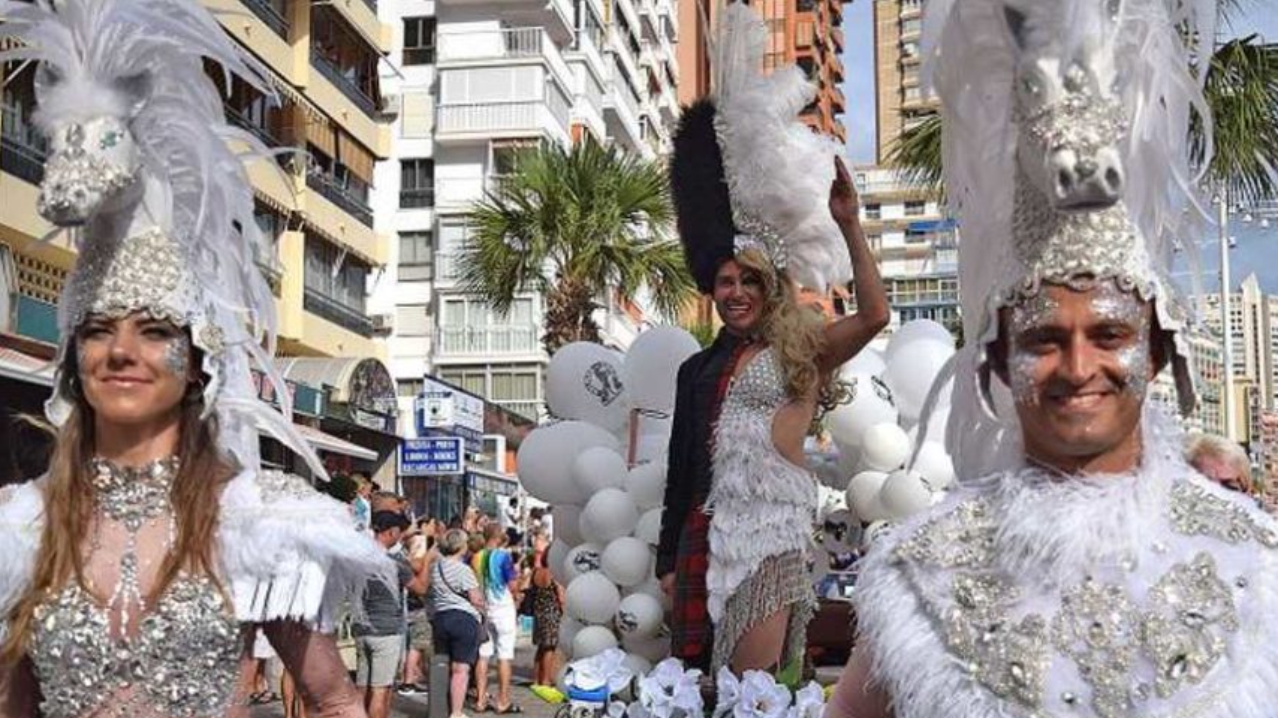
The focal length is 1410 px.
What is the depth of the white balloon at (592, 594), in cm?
622.7
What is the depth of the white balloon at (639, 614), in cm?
568.4
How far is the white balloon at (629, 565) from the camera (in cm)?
632.4
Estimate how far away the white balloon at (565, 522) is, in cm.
762.1
